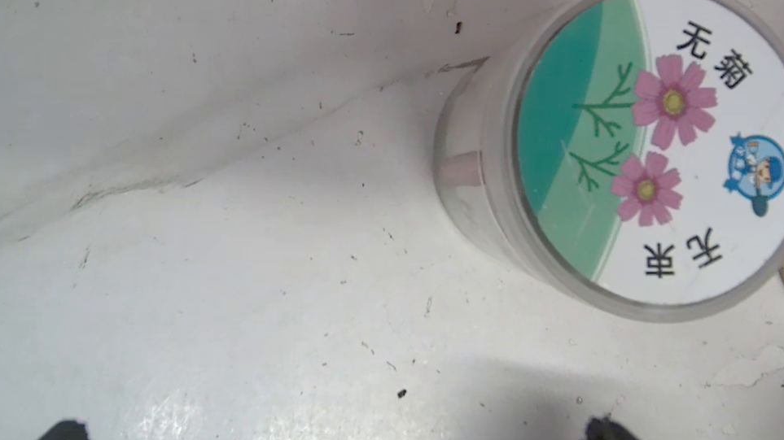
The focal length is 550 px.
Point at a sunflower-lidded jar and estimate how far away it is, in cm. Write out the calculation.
Position in the image: (625, 151)
Endpoints: (542, 22), (732, 302)
Apparent size = √((732 - 542)² + (302 - 22)²) = 338 px
Physical size ≈ 8.1 cm
Depth = focal length × physical size / apparent size = 550 × 8.1 / 338 = 13.2 cm
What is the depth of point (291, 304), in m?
0.218
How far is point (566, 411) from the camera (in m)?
0.221
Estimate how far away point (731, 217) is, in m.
0.138
